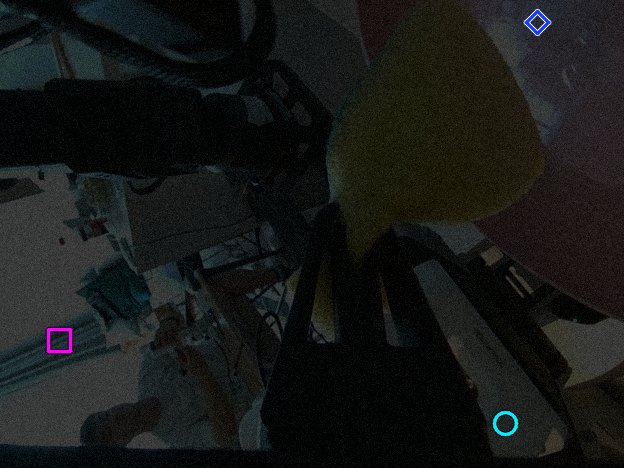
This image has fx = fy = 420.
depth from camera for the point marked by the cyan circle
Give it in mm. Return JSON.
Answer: {"result_mm": 331}
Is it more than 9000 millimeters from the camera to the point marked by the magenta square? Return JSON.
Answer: {"result": false}
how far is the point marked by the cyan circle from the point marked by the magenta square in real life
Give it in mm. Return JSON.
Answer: {"result_mm": 4852}
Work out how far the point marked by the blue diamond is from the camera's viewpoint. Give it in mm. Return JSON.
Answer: {"result_mm": 246}
